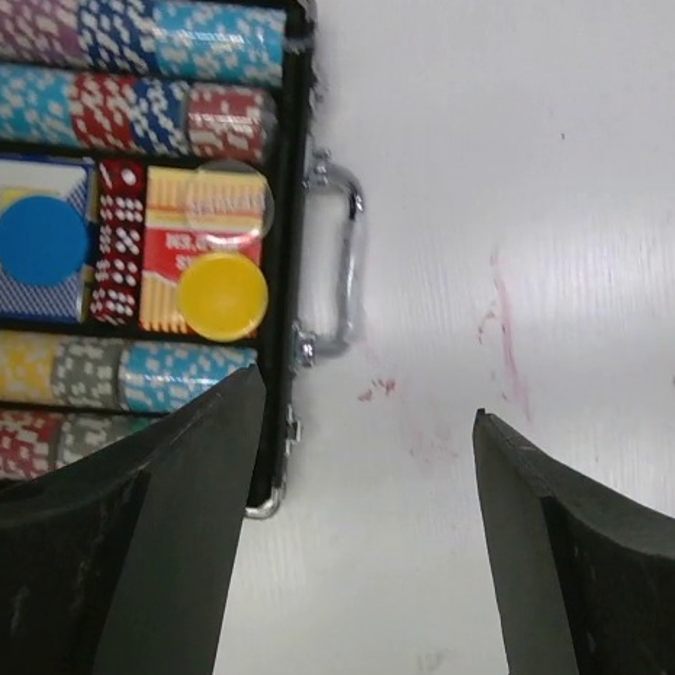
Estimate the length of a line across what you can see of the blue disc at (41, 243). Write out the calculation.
Actual span ≈ 4.9 cm
Edges: (41, 196), (41, 285)
Apparent span = 285 - 196 = 89 px
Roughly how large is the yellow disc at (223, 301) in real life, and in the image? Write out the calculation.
Actual span ≈ 4.9 cm
Edges: (223, 253), (223, 341)
Apparent span = 341 - 253 = 88 px
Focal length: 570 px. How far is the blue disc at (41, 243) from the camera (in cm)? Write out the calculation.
Depth = focal length * actual span / apparent span = 570 * 4.9 / 89 = 31.4 cm
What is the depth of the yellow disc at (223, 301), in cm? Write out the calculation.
Depth = focal length * actual span / apparent span = 570 * 4.9 / 88 = 31.7 cm
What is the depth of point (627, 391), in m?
0.36
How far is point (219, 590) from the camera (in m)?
0.12
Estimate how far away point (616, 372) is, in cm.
36.3
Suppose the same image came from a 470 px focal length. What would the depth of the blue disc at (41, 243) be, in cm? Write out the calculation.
Depth = focal length * actual span / apparent span = 470 * 4.9 / 89 = 25.9 cm
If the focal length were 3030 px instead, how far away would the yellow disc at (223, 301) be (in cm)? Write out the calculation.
Depth = focal length * actual span / apparent span = 3030 * 4.9 / 88 = 168.7 cm
